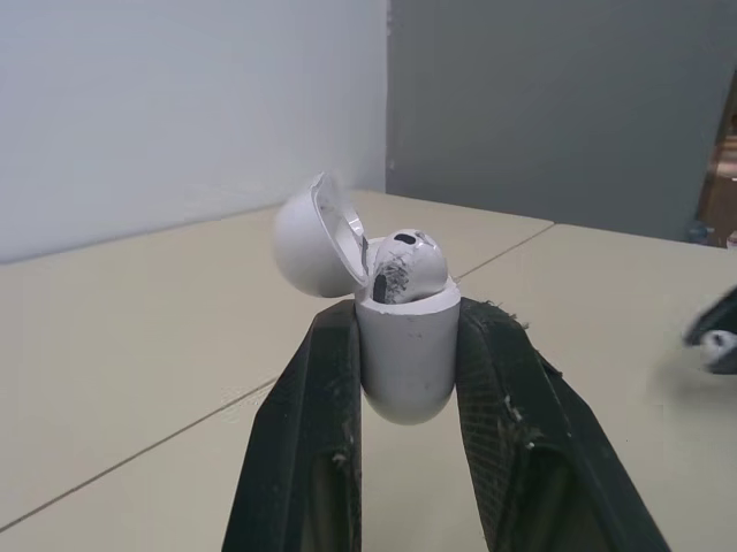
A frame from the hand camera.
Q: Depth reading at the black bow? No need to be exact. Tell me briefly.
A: This photo doesn't show any black bow.
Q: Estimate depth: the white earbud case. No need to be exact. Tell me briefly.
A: About 3 inches from the camera.
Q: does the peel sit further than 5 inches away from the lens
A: This photo doesn't show any peel.
